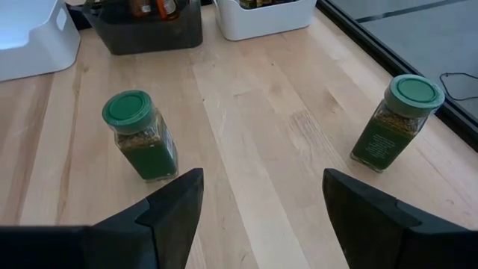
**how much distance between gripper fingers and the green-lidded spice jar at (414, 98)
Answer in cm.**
roughly 18.0 centimeters

